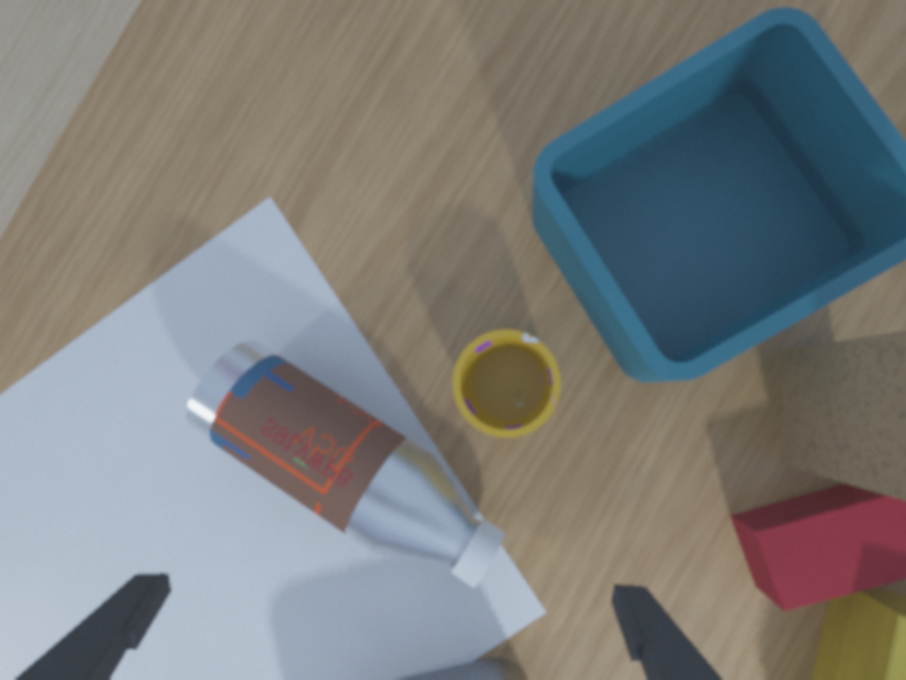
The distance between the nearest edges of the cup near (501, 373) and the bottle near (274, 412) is 2.7 centimetres.
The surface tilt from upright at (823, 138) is 0 deg.
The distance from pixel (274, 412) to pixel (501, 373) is 11.8 centimetres.
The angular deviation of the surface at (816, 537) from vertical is 90 deg.
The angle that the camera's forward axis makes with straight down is 9 deg.
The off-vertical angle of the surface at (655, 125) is 1 deg.
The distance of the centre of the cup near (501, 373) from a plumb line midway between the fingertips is 5.6 centimetres.
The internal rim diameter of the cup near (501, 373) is 4.4 centimetres.
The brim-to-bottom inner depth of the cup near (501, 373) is 3.8 centimetres.
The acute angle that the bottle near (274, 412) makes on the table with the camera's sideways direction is 31 deg.
